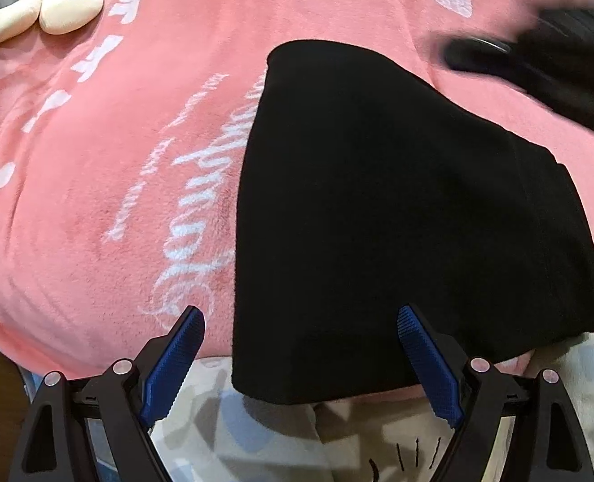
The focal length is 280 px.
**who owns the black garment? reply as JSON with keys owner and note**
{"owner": null, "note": "can't tell who owns it from the photo"}

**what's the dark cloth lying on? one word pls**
Blanket

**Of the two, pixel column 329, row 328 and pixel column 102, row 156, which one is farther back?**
pixel column 102, row 156

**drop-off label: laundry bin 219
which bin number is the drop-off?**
Laundry bin 219

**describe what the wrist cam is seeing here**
A folded black garment lies on pink fabric with white lettering and small white shapes on it. Pale patterned fabric shows along the bottom, and two dark gripper fingers with blue inner pads come in from the lower edge. There's also a blurry dark shape at the upper right.

